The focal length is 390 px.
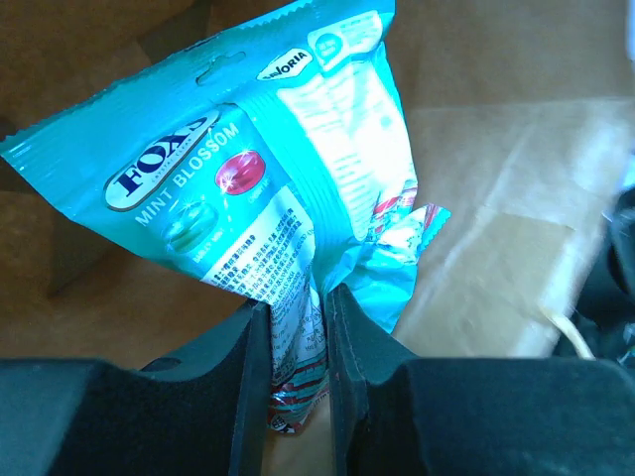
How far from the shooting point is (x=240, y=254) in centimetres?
11.6

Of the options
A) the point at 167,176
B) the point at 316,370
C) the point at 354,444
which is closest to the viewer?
the point at 354,444

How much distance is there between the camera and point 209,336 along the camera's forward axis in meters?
0.092

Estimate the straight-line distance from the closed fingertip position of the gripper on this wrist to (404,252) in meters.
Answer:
0.042

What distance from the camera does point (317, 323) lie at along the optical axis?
0.132 m

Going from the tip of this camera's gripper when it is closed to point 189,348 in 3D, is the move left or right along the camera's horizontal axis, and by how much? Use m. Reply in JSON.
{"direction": "left", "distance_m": 0.022}

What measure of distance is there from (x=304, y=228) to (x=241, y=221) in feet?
0.065

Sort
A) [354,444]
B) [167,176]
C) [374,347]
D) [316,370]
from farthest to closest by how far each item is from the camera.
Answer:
[316,370] > [167,176] > [374,347] > [354,444]

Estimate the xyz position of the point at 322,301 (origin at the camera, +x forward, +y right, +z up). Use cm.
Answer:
(13.4, 0.1, -2.0)

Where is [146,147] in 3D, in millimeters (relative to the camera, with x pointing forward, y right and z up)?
(111, -50, 28)

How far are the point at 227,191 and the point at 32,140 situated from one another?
5.3 cm

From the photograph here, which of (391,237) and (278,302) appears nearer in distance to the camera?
(278,302)

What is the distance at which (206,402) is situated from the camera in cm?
5.6

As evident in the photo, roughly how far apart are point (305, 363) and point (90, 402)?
10.7 centimetres

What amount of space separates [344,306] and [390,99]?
0.274 feet

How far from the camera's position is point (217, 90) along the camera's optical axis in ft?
0.389

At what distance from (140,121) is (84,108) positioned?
0.015 m

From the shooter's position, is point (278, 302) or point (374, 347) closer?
point (374, 347)

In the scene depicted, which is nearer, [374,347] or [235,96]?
[374,347]

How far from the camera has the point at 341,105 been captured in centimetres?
13.6

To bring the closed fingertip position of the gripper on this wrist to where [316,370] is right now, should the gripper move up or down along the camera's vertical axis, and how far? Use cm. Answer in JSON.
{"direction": "down", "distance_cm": 2.7}

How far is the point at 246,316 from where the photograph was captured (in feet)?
0.346

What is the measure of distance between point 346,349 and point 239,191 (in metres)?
0.058

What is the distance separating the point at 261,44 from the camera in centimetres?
12.7

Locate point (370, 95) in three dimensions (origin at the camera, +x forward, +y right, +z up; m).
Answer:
(0.144, 0.018, 0.055)

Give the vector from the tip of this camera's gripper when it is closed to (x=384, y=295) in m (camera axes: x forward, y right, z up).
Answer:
(0.006, 0.032, -0.002)

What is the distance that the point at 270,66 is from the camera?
4.98 inches
